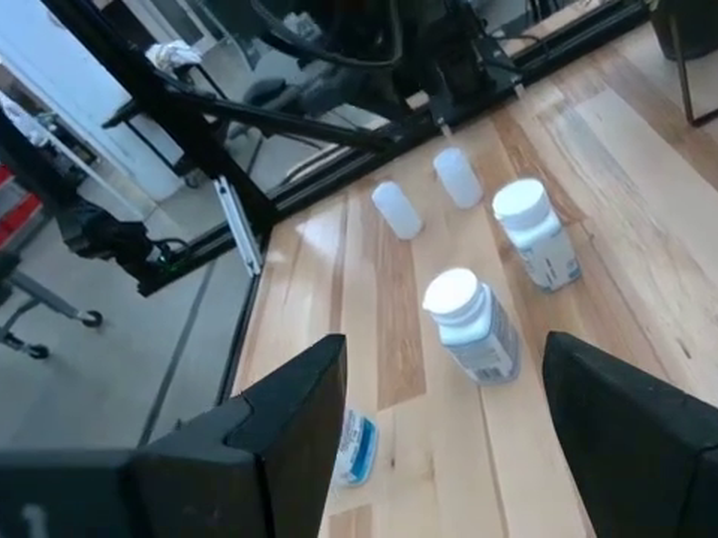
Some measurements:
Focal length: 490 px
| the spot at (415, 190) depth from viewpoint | 0.622 m. |
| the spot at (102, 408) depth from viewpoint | 2.686 m. |
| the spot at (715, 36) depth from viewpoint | 0.455 m. |
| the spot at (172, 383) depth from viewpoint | 2.474 m. |
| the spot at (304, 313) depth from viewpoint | 0.574 m. |
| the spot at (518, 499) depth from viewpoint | 0.291 m. |
